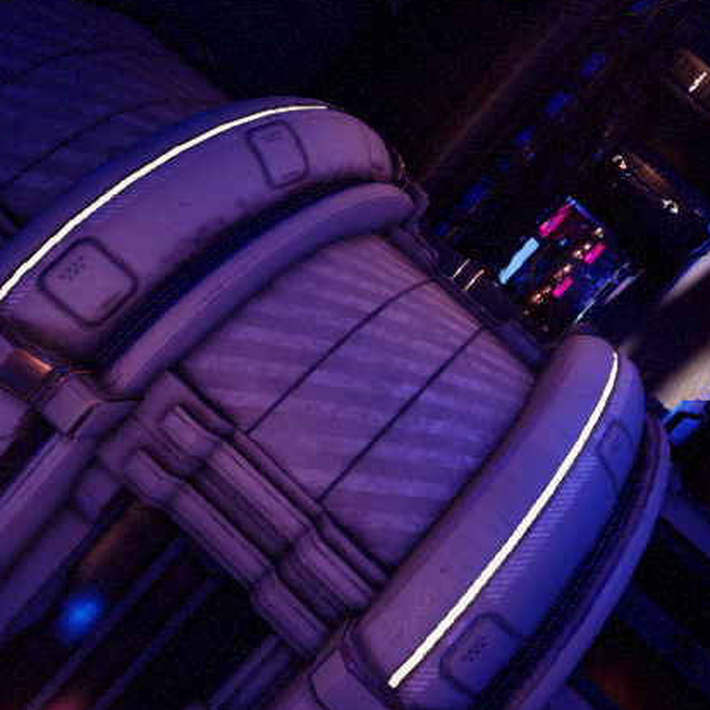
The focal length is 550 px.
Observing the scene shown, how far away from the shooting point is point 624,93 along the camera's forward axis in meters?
17.1

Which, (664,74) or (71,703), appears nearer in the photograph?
(71,703)

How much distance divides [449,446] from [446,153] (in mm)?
9600

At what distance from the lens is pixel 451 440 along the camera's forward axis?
5774 mm

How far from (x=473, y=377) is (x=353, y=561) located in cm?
249

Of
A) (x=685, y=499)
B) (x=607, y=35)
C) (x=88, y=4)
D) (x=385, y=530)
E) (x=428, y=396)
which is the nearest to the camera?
(x=385, y=530)

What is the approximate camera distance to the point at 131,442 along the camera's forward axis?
222 inches

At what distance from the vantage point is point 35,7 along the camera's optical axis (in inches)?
283

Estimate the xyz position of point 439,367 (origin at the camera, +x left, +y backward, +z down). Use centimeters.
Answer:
(-98, -623, 15)

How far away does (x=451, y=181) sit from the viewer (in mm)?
15756

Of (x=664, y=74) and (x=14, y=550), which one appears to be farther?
(x=664, y=74)

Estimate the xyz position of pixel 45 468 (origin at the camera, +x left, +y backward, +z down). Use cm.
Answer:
(284, -530, 107)

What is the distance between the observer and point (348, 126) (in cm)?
695

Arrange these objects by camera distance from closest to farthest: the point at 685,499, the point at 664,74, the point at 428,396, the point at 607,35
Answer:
the point at 428,396 → the point at 685,499 → the point at 607,35 → the point at 664,74

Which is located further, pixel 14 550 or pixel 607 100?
pixel 607 100

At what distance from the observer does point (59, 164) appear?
20.8 ft

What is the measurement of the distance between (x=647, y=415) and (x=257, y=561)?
17.6 feet

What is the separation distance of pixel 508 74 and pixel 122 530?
12283mm

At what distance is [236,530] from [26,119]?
502 cm

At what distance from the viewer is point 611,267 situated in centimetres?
5974

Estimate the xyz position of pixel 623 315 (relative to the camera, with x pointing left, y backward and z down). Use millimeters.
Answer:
(-17629, -34874, -2520)

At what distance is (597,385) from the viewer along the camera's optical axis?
568 centimetres

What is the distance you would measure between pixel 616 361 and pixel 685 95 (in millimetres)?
21993
